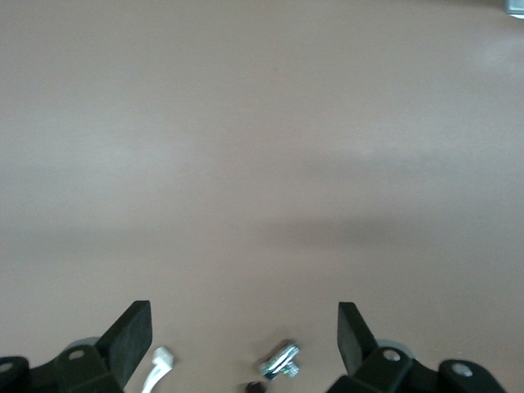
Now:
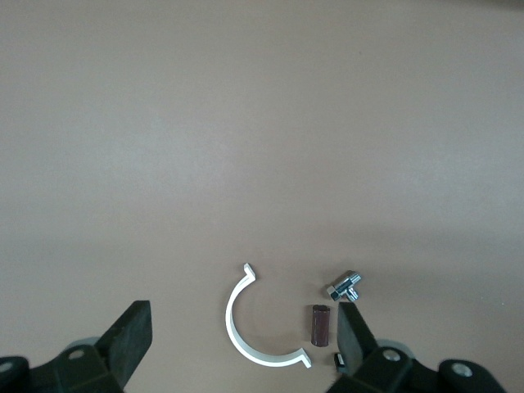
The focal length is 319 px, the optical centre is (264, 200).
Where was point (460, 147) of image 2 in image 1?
[407, 181]
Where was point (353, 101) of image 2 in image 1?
[272, 133]
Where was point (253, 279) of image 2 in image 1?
[168, 369]
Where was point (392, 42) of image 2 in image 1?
[317, 53]
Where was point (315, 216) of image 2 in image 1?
[238, 280]
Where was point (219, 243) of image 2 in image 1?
hidden
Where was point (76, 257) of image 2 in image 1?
out of view
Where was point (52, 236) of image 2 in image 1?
out of view
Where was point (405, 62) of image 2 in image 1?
[335, 78]
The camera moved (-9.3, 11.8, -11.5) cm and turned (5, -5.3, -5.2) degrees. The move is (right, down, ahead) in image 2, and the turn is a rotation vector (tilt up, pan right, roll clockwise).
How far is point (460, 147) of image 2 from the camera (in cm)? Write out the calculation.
Same point in image 1: (407, 181)
Lens distortion: small
Corrected for the turn = (407, 181) rotated by (-5, 5.3, 5.2) degrees = (444, 224)
Parallax in y = 224 - 147 = 77 px
Pixels from centre = 224 - 200 = 24 px
Depth = (focal length · move down - pixels from centre · move ahead) / parallax = (319 · 11.8 - 24 · (-11.5)) / 77 = (3764.2 - (-276)) / 77 = 4040.2 / 77 = 52.5 cm
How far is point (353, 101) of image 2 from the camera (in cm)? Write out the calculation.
Same point in image 1: (272, 133)
Lens distortion: small
Corrected for the turn = (272, 133) rotated by (-5, 5.3, 5.2) degrees = (306, 164)
Parallax in y = 164 - 101 = 63 px
Pixels from centre = 164 - 200 = -36 px
Depth = (focal length · move down - pixels from centre · move ahead) / parallax = (319 · 11.8 - (-36) · (-11.5)) / 63 = (3764.2 - 414) / 63 = 3350.2 / 63 = 53.2 cm
